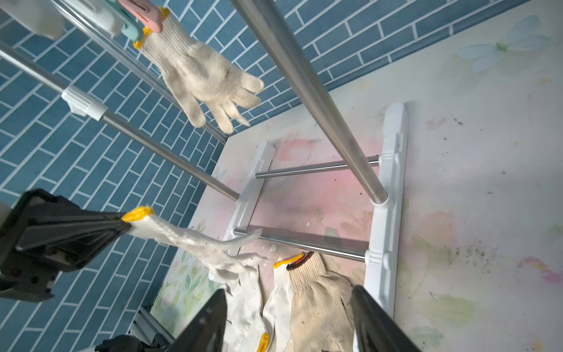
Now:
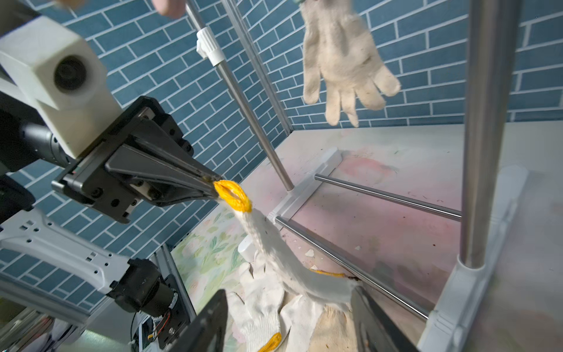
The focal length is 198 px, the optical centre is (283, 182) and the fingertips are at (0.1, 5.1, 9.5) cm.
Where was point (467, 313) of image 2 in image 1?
[389, 239]
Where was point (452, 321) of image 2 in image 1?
[380, 252]
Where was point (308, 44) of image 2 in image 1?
[170, 80]
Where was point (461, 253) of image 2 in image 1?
[369, 195]
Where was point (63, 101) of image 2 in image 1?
out of view
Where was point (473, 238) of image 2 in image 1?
[367, 181]
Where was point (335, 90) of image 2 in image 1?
[216, 105]
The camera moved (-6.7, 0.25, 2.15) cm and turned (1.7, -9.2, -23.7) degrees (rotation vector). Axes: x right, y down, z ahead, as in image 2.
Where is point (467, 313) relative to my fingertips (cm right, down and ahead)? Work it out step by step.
Same point in image 1: (389, 239)
Lens distortion: small
Corrected for the turn = (389, 239) rotated by (-1.7, 9.2, 23.7) degrees = (397, 300)
Parallax in x = 397 - 467 = -70 px
Pixels from centre = 397 - 283 = 114 px
Depth = (focal length · move right - pixels from centre · move ahead) / parallax = (198 · (-6.7) - 114 · 2.15) / (-70) = (-1326.6 - 245.1) / (-70) = -1571.7 / (-70) = 22.5 cm
Right of the camera ≈ 20.9 cm
Down from the camera ≈ 13.9 cm
From the fingertips = (right, down, depth) - fingertips = (20.9, 13.9, 22.5) - (0.1, 5.1, 9.5) = (20.8, 8.8, 13.0) cm
Would the fingertips close on that exact spot? no
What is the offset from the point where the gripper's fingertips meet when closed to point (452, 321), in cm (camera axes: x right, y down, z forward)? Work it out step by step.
Same point in image 1: (380, 252)
Lens distortion: small
Corrected for the turn = (380, 252) rotated by (-1.7, 9.2, 23.7) degrees = (381, 308)
Parallax in x = 381 - 452 = -71 px
Pixels from centre = 381 - 283 = 98 px
Depth = (focal length · move right - pixels from centre · move ahead) / parallax = (198 · (-6.7) - 98 · 2.15) / (-71) = (-1326.6 - 210.7) / (-71) = -1537.3 / (-71) = 21.7 cm
Right of the camera ≈ 18.6 cm
Down from the camera ≈ 14.3 cm
From the fingertips = (right, down, depth) - fingertips = (18.6, 14.3, 21.7) - (0.1, 5.1, 9.5) = (18.5, 9.2, 12.2) cm
Would the fingertips close on that exact spot? no
